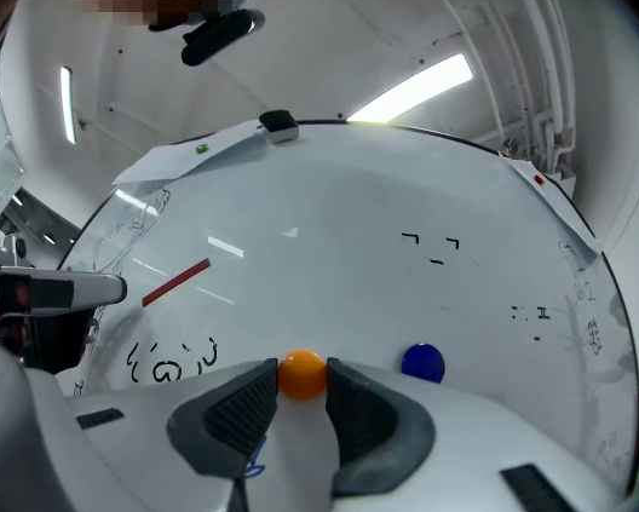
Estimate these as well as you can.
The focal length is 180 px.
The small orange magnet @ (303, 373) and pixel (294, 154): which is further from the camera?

pixel (294, 154)

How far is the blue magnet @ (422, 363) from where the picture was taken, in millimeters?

approximately 98 millimeters

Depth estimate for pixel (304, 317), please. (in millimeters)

approximately 123 millimeters

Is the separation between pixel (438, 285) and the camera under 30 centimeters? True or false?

true

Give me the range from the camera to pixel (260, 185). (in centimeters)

approximately 21.7 centimeters

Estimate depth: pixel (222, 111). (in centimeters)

approximately 184.4 centimeters

